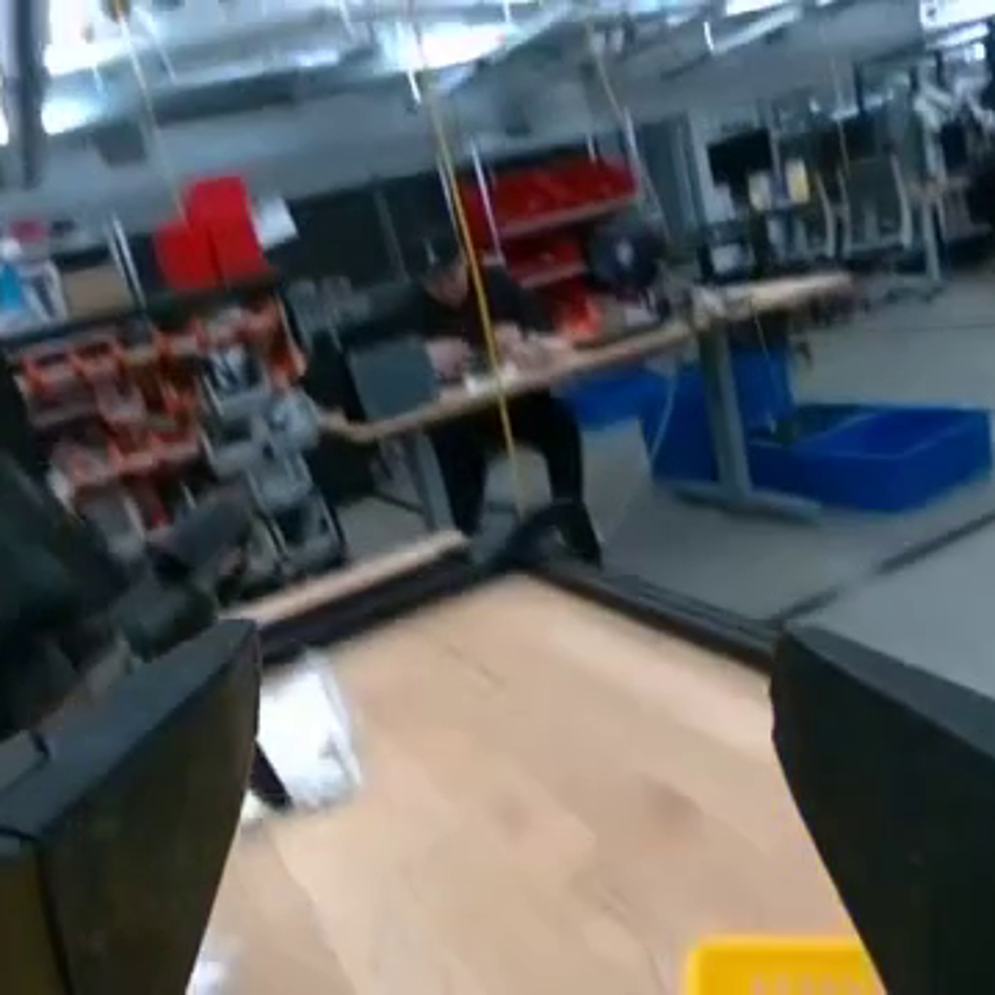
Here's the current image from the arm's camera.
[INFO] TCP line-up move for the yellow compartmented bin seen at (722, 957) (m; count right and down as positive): 0.09, 0.19
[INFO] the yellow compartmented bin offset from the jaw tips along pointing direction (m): 0.12
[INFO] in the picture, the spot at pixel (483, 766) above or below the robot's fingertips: below
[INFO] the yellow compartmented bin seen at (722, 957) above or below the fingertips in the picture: below
